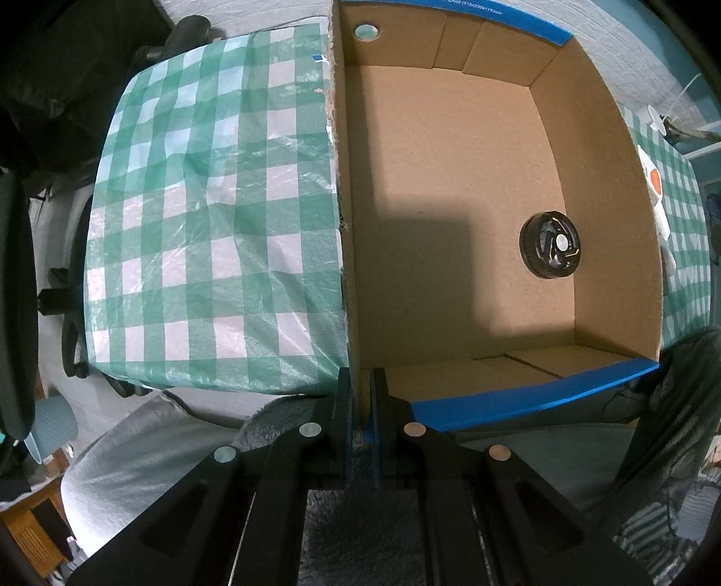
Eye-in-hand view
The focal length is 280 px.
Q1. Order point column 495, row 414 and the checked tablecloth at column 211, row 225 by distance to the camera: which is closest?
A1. point column 495, row 414

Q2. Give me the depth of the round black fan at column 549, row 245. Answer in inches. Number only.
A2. 7.3

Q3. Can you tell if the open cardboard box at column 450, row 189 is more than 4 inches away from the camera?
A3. yes

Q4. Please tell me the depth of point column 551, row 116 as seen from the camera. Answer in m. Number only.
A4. 0.187

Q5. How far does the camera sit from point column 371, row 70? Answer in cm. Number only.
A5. 20.4

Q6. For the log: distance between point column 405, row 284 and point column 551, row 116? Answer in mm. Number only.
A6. 249

